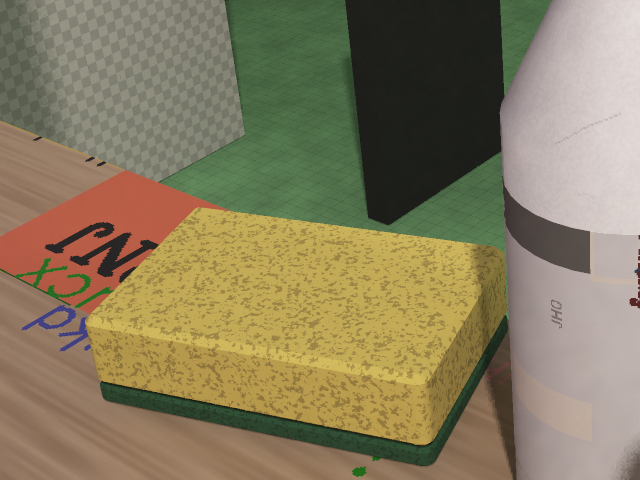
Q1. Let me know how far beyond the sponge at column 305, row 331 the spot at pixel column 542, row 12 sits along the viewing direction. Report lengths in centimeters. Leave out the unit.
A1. 186.9

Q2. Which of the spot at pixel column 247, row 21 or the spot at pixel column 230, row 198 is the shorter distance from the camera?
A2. spot at pixel column 230, row 198

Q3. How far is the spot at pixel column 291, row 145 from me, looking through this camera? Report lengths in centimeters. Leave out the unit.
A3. 191.1

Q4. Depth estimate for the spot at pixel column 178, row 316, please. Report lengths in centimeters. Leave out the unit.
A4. 37.4

